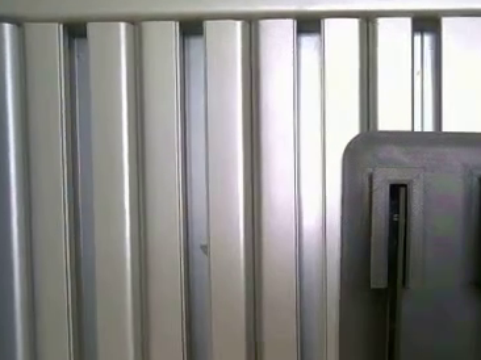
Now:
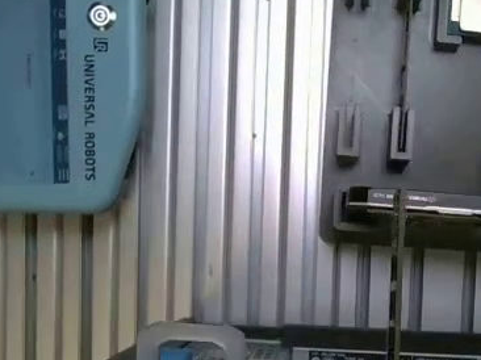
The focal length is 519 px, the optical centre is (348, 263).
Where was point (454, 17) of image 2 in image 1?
out of view
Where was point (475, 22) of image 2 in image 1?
out of view
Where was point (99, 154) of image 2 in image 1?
out of view
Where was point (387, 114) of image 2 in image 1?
out of view
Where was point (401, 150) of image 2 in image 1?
out of view
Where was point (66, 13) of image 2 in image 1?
out of view
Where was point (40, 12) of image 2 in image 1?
out of view
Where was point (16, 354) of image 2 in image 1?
out of view
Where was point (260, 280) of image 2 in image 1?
out of view
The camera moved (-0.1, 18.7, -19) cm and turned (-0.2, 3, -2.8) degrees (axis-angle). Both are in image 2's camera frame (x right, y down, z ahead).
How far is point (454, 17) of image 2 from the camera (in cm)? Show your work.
In image 1: out of view, so can't triangulate
Estimated depth ≈ 35.1 cm
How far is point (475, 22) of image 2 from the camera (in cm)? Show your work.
In image 1: out of view, so can't triangulate
Estimated depth ≈ 35.1 cm
